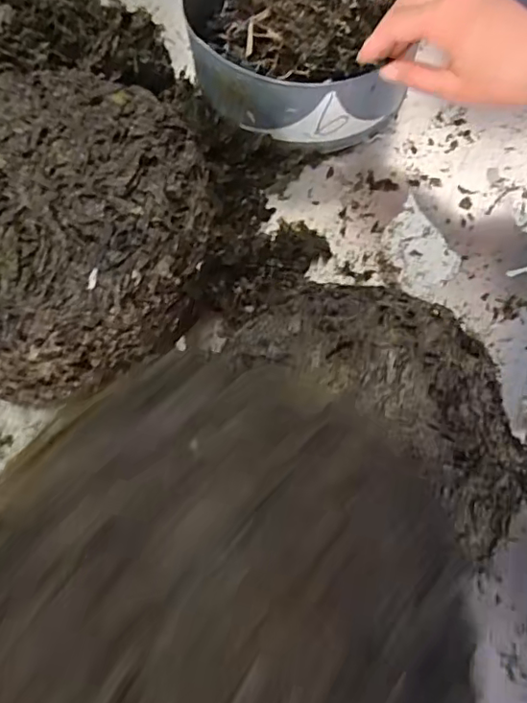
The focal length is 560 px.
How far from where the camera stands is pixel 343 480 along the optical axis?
24.9 centimetres

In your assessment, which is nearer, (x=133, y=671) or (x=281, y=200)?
(x=133, y=671)

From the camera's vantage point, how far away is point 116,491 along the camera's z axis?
20.8cm

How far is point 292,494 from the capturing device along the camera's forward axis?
237 millimetres

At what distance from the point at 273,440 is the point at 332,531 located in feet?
0.143

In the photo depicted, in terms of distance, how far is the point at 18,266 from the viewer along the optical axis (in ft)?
1.052

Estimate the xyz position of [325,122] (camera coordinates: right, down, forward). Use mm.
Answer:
(52, -190, 433)

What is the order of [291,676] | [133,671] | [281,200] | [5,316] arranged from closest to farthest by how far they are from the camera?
[133,671] < [291,676] < [5,316] < [281,200]

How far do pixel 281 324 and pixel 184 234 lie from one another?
10.1 cm

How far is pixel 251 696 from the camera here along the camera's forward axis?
215mm

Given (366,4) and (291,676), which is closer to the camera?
(291,676)

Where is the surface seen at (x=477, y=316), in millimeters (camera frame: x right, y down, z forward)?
(167, -31, 432)

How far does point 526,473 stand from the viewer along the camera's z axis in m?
0.402

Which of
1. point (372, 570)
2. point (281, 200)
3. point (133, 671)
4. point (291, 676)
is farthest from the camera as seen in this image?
point (281, 200)

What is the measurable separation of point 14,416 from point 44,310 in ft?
0.458

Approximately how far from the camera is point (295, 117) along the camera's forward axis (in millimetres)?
427

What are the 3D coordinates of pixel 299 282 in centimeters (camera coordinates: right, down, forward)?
(2.9, -5.8, 43.9)

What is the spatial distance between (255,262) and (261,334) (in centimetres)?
6.8

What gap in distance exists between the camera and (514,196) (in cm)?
46.0

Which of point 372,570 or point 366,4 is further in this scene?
point 366,4

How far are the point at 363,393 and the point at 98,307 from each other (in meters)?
0.173

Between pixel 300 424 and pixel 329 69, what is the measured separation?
0.335m

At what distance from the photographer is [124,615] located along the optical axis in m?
0.200
